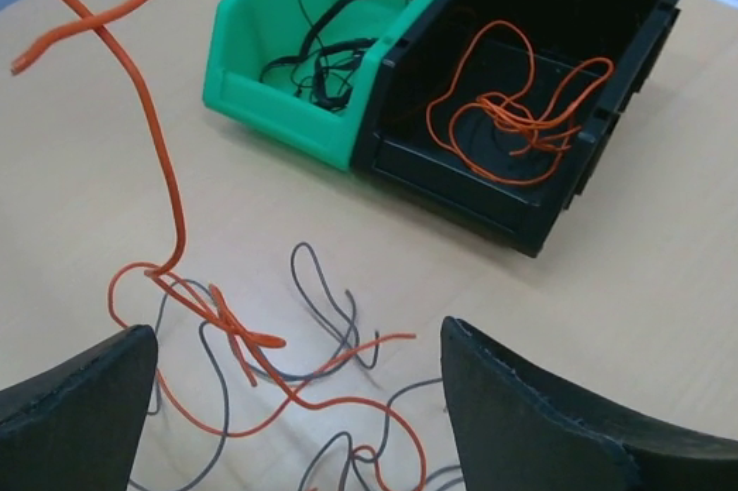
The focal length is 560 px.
Is the black bin @ (584, 4) positioned right of where the gripper is? Write 1 for yes and 0 for no.
1
What horizontal direction, left or right, takes the black bin @ (584, 4) to the green box @ (261, 26) in this picture?
Left.
